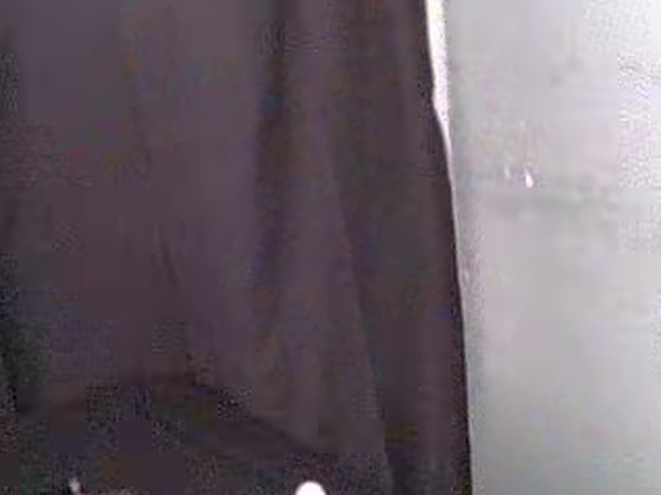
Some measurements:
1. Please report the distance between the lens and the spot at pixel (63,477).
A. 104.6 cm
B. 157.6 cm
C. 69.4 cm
C. 69.4 cm
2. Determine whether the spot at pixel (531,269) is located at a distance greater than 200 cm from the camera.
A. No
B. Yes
A. No
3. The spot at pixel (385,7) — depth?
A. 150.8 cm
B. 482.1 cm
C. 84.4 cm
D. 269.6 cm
C. 84.4 cm
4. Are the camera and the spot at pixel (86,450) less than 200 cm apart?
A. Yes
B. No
A. Yes
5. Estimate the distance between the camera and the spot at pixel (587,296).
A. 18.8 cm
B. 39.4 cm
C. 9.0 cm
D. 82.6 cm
D. 82.6 cm
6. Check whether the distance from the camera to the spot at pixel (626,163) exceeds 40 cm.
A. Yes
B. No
A. Yes
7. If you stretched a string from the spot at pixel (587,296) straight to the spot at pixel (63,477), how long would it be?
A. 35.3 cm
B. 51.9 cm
B. 51.9 cm
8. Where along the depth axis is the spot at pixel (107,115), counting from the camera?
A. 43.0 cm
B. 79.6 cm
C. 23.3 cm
B. 79.6 cm
